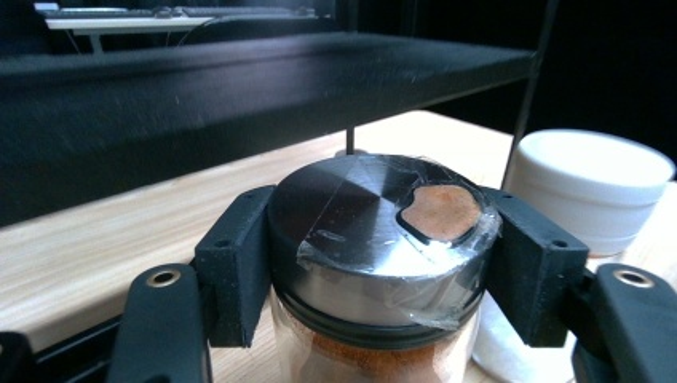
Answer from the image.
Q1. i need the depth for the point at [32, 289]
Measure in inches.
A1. Maybe 7.9 in.

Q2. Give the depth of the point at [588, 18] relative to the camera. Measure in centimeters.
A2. I'd estimate 94.1 cm.

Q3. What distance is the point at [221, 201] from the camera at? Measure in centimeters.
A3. 29.3 cm from the camera.

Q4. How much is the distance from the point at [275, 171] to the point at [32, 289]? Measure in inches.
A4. Around 7.9 in, point to point.

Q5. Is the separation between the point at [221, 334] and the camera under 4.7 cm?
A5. Nope.

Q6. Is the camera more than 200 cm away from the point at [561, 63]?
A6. Nope.

